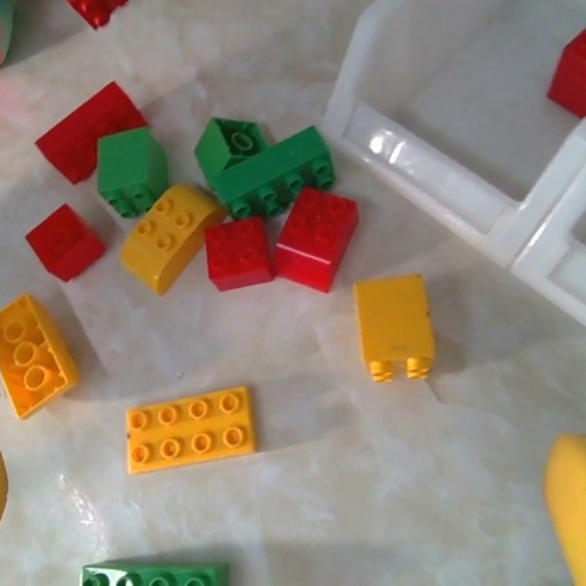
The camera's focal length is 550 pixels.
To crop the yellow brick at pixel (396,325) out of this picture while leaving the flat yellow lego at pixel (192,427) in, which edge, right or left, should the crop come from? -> right
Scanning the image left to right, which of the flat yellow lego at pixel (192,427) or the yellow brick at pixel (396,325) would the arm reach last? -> the yellow brick
